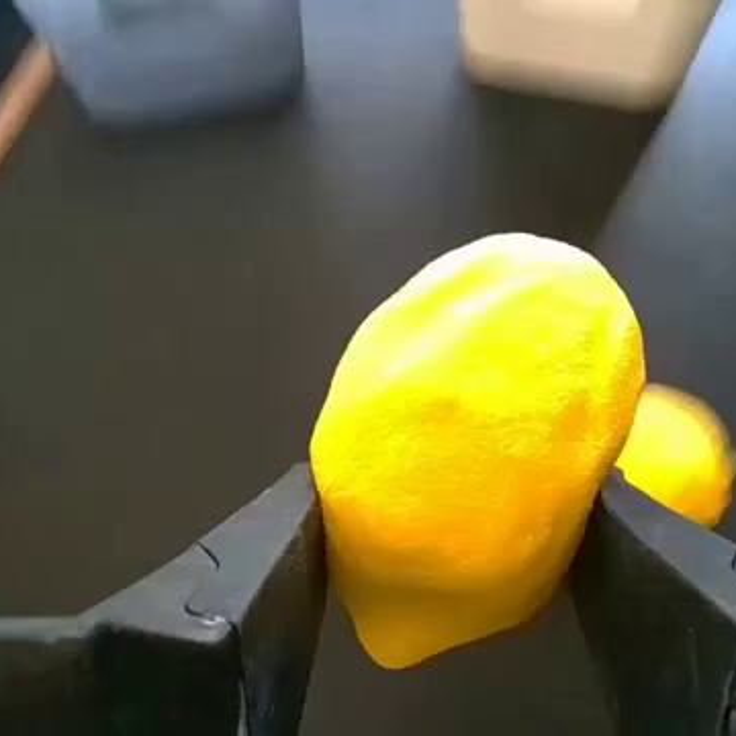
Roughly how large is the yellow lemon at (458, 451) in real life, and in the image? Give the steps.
True size: about 6.5 cm
Edge pixels: (368, 654), (553, 242)
Size in the image = sqrt((553 - 368)^2 + (654 - 242)^2) = 452 px
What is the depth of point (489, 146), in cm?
33.4
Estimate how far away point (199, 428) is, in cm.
25.9
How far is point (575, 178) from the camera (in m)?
0.319
